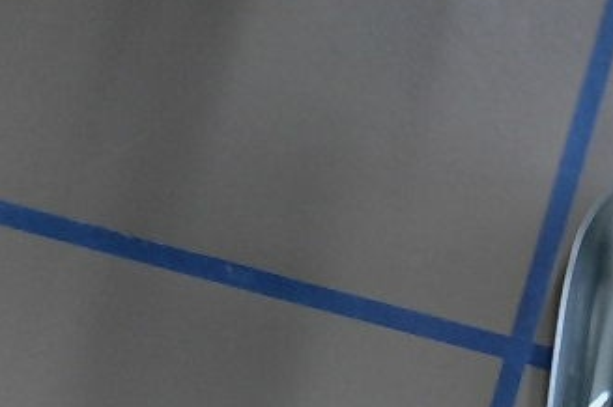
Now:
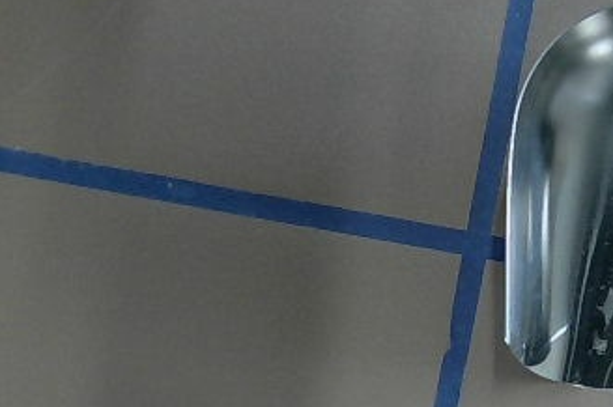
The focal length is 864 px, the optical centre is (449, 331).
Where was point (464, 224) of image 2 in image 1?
[508, 330]
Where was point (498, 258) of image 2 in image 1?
[538, 365]
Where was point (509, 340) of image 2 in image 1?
out of view
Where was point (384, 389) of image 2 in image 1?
out of view
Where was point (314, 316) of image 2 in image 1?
[358, 405]
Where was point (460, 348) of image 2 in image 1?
out of view
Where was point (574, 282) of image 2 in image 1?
[611, 396]
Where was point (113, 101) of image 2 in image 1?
[182, 183]
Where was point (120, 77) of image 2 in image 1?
[191, 160]
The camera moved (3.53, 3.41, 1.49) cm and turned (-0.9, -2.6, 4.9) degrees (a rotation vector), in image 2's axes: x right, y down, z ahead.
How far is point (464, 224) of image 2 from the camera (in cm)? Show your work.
In image 1: (508, 330)
Lens distortion: small
With the camera's turn undone = (508, 330) rotated by (0.9, 2.6, -4.9) degrees = (547, 310)
Parallax in y = 310 - 224 = 86 px
Pixels from centre = 310 - 331 = -21 px
Depth = (focal length * move down - pixels from centre * move ahead) / parallax = (864 * 3.41 - (-21) * 1.49) / 86 = (2946.24 - (-31.29)) / 86 = 2977.53 / 86 = 34.6 cm
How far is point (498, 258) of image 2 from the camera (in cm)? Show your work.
In image 1: (538, 365)
Lens distortion: small
With the camera's turn undone = (538, 365) rotated by (0.9, 2.6, -4.9) degrees = (580, 342)
Parallax in y = 342 - 258 = 84 px
Pixels from centre = 342 - 331 = 11 px
Depth = (focal length * move down - pixels from centre * move ahead) / parallax = (864 * 3.41 - 11 * 1.49) / 84 = (2946.24 - 16.39) / 84 = 2929.85 / 84 = 34.9 cm
